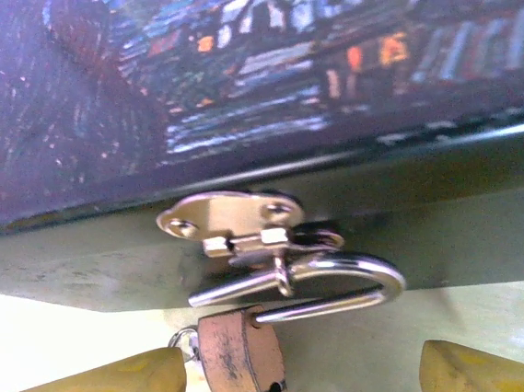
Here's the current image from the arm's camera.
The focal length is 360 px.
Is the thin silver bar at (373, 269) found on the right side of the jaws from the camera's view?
yes
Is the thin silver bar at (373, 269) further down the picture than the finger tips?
no
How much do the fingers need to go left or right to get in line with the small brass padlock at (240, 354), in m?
0.017 m to the left
